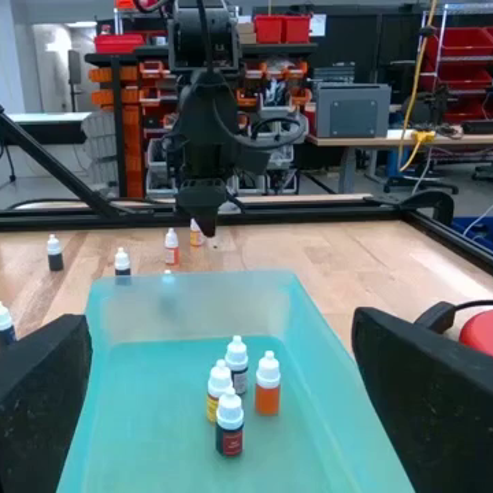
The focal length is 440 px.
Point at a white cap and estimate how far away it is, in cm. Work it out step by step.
Pixel: (229, 411)
Opposite edges: (230, 388), (230, 429)
Span in the image = 429 - 388 = 41 px
Real span: about 2.6 cm
Distance = focal length * real span / span in the image = 440 * 2.6 / 41 = 27.9 cm
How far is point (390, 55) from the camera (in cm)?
346.6
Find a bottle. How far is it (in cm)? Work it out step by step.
Pixel: (269, 364)
Opposite edges: (266, 414), (270, 351)
Span in the image = sqrt((270 - 266)^2 + (414 - 351)^2) = 63 px
Real span: about 4.9 cm
Distance = focal length * real span / span in the image = 440 * 4.9 / 63 = 34.2 cm
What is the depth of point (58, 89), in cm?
439.7
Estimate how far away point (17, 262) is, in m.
0.622
